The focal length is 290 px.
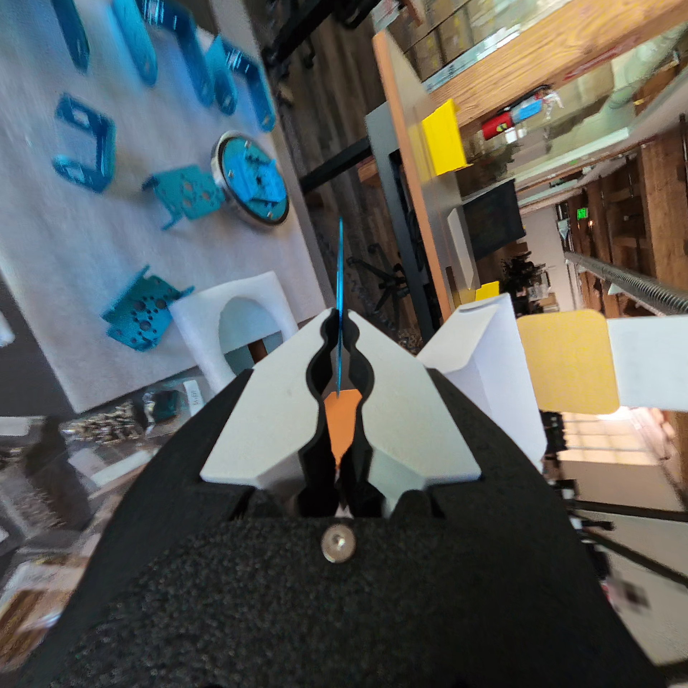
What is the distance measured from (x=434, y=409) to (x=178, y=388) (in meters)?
0.215

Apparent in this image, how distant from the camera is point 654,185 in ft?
15.508

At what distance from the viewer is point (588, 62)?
1582mm

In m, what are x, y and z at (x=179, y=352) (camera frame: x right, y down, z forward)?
(-0.133, 0.007, 0.233)

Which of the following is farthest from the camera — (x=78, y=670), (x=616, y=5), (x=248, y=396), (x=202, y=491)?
(x=616, y=5)

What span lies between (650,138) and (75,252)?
7483mm

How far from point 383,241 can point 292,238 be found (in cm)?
226.7

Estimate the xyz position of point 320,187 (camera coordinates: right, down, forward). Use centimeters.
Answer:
(-14.5, -98.0, 180.5)

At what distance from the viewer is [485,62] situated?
172.1 cm

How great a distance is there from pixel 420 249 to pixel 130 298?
1.024m

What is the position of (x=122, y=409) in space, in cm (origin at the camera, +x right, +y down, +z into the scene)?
(-15.2, 4.4, 19.7)

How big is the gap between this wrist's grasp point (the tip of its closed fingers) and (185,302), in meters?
0.149

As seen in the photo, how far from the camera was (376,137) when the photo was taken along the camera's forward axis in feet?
3.079

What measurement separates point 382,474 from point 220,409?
47 millimetres

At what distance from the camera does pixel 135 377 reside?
0.678 feet

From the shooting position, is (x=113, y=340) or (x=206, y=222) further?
(x=206, y=222)

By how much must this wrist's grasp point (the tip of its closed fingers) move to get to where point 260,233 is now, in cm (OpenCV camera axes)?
(-9.3, -10.8, 17.0)

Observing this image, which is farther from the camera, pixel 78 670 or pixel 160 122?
pixel 160 122

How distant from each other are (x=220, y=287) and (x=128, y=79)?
17.7cm

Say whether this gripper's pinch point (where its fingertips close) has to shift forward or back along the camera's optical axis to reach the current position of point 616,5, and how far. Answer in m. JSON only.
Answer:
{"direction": "forward", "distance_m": 1.260}

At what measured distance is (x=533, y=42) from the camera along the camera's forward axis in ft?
5.228

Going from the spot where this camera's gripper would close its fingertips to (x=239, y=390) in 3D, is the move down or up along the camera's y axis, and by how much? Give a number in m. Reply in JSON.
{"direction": "down", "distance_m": 0.029}

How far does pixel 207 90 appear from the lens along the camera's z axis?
0.272 metres

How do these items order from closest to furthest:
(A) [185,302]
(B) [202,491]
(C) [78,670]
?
1. (C) [78,670]
2. (B) [202,491]
3. (A) [185,302]

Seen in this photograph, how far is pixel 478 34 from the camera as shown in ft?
9.444

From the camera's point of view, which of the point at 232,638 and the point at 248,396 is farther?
the point at 248,396

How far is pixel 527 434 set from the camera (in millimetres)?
584
